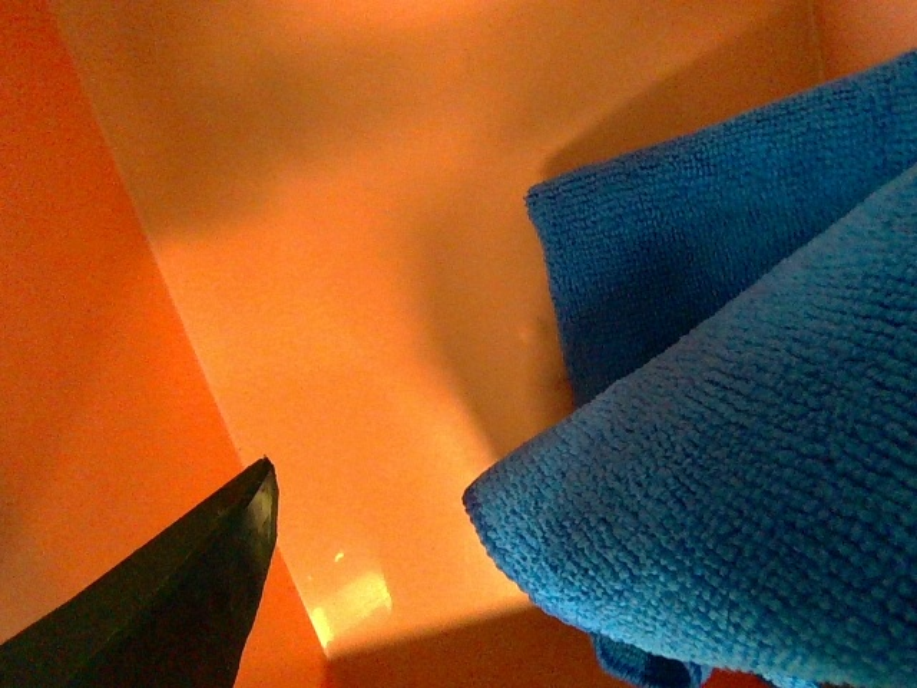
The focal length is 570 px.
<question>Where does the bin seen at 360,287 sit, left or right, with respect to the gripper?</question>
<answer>left</answer>
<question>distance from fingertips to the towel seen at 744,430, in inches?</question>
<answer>1.6 inches</answer>
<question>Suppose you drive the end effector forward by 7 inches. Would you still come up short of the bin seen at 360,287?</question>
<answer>no</answer>
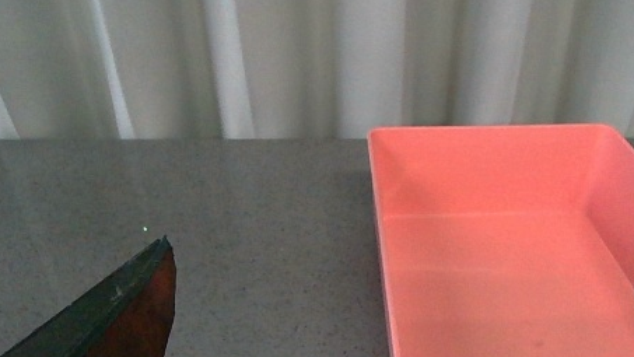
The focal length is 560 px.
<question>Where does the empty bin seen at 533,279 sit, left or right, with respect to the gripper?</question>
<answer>right</answer>
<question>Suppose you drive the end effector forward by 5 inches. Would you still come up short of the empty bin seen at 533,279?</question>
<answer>yes</answer>
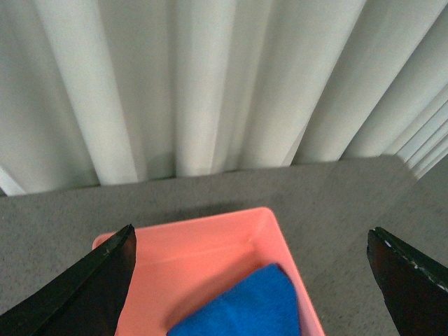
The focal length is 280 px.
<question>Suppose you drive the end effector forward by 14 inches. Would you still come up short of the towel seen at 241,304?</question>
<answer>no</answer>
